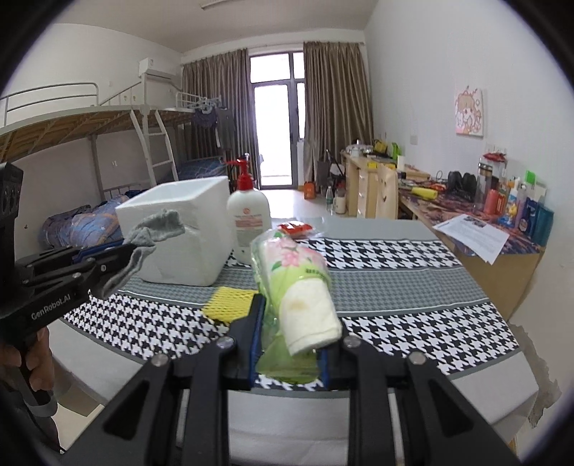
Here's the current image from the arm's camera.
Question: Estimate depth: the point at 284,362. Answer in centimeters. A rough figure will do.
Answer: 9 centimeters

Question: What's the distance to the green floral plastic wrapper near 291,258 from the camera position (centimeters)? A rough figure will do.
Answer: 11 centimeters

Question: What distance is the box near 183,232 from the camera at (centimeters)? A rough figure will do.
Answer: 20 centimeters

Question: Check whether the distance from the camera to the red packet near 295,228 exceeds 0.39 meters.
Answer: yes

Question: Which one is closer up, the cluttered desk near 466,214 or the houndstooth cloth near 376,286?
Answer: the houndstooth cloth

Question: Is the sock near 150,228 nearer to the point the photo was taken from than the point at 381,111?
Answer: yes

